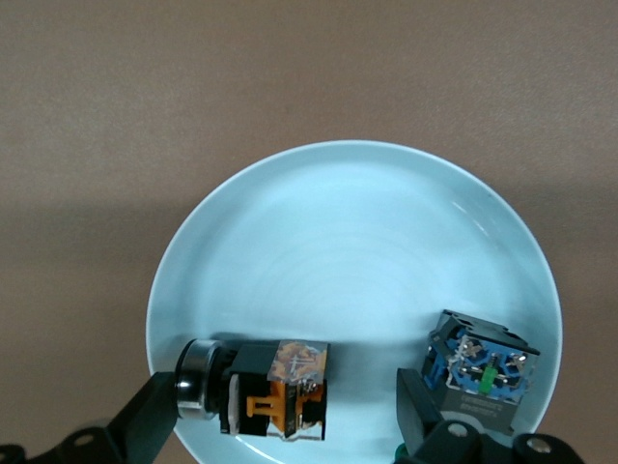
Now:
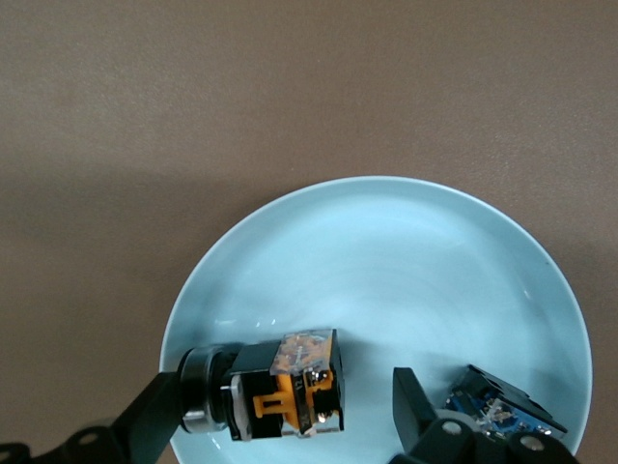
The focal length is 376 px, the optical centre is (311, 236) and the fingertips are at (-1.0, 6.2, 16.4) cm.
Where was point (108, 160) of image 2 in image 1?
[66, 186]
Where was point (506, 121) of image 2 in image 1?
[428, 65]
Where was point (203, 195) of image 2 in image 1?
[158, 199]
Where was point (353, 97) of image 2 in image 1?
[291, 71]
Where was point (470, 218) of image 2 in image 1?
[414, 169]
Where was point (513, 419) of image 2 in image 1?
[484, 351]
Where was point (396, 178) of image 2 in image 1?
[335, 142]
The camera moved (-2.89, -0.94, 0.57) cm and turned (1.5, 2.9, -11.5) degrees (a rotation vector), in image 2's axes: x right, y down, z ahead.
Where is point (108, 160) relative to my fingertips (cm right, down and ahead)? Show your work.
Match in image 1: (66, 186)
Lens distortion: small
Corrected for the turn = (66, 186) rotated by (-1.5, -2.9, 11.5) degrees = (54, 143)
Shift in x = 54 - 108 = -54 px
Pixels from centre = 54 - 311 = -257 px
Depth = (focal length * move right - pixels from centre * move ahead) / shift = (376 * (-2.89) - (-257) * 0.57) / (-54) = (-1086.64 - (-146.49)) / (-54) = -940.15 / (-54) = 17.4 cm
Right of the camera: about -9.5 cm
Down from the camera: about -3.5 cm
Offset = (right, down, depth) - fingertips = (-9.5, -3.5, 17.4) - (-1.0, 6.2, 16.4) = (-8.5, -9.7, 1.0) cm
Between the fingers? no
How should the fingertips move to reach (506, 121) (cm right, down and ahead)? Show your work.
Match in image 1: (428, 65)
Lens distortion: small
Corrected for the turn = (428, 65) rotated by (-1.5, -2.9, 11.5) degrees = (436, 103)
Shift in x = 436 - 506 = -70 px
Pixels from centre = 436 - 311 = 125 px
Depth = (focal length * move right - pixels from centre * move ahead) / shift = (376 * (-2.89) - 125 * 0.57) / (-70) = (-1086.64 - 71.25) / (-70) = -1157.89 / (-70) = 16.5 cm
Right of the camera = (x - centre x) * depth / focal length = (506 - 311) * 16.5 / 376 = 8.6 cm
Down from the camera = (y - centre y) * depth / focal length = (121 - 236) * 16.5 / 376 = -5.0 cm
Offset = (right, down, depth) - fingertips = (8.6, -5.0, 16.5) - (-1.0, 6.2, 16.4) = (9.6, -11.2, 0.1) cm
Between the fingers? no
